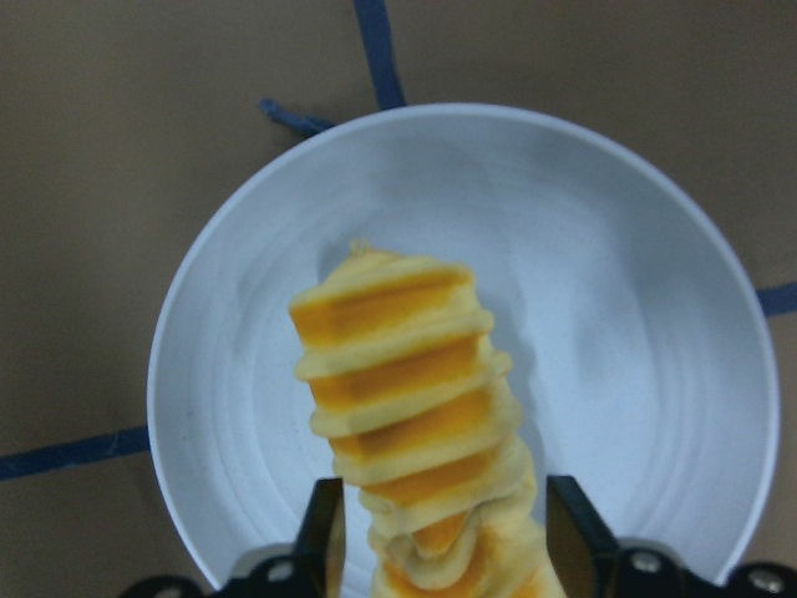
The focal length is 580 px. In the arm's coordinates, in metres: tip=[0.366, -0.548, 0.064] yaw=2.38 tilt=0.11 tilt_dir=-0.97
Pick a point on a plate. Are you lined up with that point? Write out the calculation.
Plate: pixel (620, 299)
Going straight down, the gripper lands at: (444, 509)
Error right in the picture: about 0.062 m
Error up in the picture: about 0.052 m
Picture right, in the arm's axes = (cos(yaw), sin(yaw)) = (cos(2.38), sin(2.38)) = (-0.724, 0.690)
Picture up, in the arm's axes = (-sin(yaw), cos(yaw)) = (-0.690, -0.724)
Move = error right * picture right + error up * picture up = 0.062 * (-0.724, 0.690) + 0.052 * (-0.690, -0.724) = (-0.081, 0.005) m
New position = tip + move = (0.366, -0.548) + (-0.081, 0.005) = (0.285, -0.543) m
Distance to move = sqrt((-0.081)^2 + 0.005^2) = 0.081 m
Lined up (within 0.02 m)? 0.081 >= 0.02, so no
